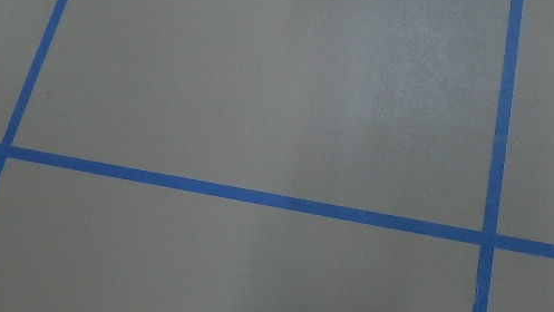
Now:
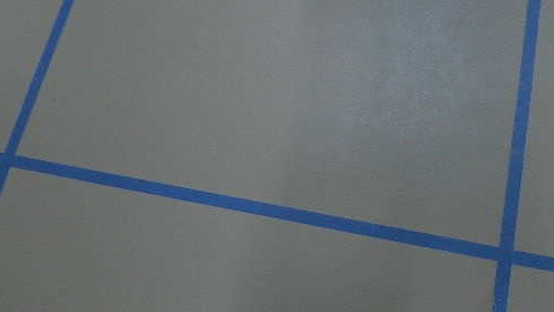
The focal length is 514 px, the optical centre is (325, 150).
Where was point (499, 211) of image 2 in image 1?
[483, 196]
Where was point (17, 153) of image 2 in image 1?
[13, 144]
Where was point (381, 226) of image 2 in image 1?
[367, 212]
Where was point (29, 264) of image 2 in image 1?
[25, 251]
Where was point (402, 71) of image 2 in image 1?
[389, 62]
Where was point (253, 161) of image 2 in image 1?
[243, 149]
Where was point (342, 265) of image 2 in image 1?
[329, 250]
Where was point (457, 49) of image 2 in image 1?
[442, 40]
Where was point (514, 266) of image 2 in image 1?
[496, 250]
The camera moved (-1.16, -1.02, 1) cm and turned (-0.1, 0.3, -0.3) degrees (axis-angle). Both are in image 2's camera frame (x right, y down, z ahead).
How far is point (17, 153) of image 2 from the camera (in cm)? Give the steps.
In image 1: (13, 144)
Lens distortion: small
Corrected for the turn = (13, 144) rotated by (0.1, -0.3, 0.3) degrees = (9, 141)
Disparity in y = 141 - 153 = -12 px
Pixels from centre = 141 - 150 = -9 px
Depth = (focal length * move down - pixels from centre * move ahead) / disparity = (514 * (-1.02) - (-9) * 1) / (-12) = (-524.28 - (-9)) / (-12) = -515.28 / (-12) = 42.9 cm
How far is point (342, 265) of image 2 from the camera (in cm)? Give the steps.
In image 1: (329, 250)
Lens distortion: small
Corrected for the turn = (329, 250) rotated by (0.1, -0.3, 0.3) degrees = (326, 249)
Disparity in x = 326 - 342 = -16 px
Pixels from centre = 326 - 325 = 1 px
Depth = (focal length * move right - pixels from centre * move ahead) / disparity = (514 * (-1.16) - 1 * 1) / (-16) = (-596.24 - 1) / (-16) = -597.24 / (-16) = 37.3 cm
